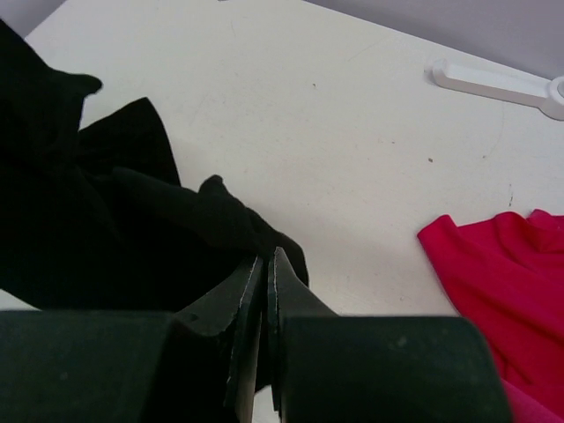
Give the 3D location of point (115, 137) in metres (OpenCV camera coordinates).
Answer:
(-0.244, -0.116, 0.500)

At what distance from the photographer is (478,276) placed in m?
0.378

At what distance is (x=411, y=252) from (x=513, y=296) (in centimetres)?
11.4

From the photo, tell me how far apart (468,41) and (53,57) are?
68.5cm

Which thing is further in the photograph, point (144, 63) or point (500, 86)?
point (144, 63)

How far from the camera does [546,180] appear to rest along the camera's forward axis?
45.2 centimetres

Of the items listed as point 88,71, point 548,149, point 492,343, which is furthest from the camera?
point 88,71

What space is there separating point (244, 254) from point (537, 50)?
1.956 feet

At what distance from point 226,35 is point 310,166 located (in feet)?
0.962

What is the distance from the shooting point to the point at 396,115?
502 mm

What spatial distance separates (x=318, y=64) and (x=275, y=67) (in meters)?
0.069

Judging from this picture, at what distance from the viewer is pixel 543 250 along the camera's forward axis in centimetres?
39.1

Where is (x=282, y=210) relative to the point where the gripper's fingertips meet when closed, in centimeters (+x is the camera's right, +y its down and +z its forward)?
(0.7, -2.5, 30.2)

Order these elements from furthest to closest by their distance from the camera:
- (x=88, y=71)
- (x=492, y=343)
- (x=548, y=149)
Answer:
(x=88, y=71), (x=548, y=149), (x=492, y=343)

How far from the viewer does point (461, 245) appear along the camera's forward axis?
39.3 centimetres

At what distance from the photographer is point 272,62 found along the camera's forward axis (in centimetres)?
55.4

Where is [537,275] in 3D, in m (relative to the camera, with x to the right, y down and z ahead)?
(0.280, 0.065, 0.375)

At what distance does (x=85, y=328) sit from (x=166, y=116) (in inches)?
21.10

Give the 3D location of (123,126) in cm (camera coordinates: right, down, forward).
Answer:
(-23.5, -13.4, 50.8)

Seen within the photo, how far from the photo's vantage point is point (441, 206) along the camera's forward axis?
1.454ft

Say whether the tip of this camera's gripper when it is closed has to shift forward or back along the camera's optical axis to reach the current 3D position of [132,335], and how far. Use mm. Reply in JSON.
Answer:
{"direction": "back", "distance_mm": 117}

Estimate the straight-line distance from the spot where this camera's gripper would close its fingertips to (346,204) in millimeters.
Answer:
315

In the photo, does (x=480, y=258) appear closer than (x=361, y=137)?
Yes

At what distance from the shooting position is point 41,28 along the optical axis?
608 millimetres

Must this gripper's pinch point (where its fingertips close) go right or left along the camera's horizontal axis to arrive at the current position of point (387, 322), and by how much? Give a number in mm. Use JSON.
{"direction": "right", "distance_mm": 17}

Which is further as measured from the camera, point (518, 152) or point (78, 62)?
point (78, 62)

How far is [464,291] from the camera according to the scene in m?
0.383
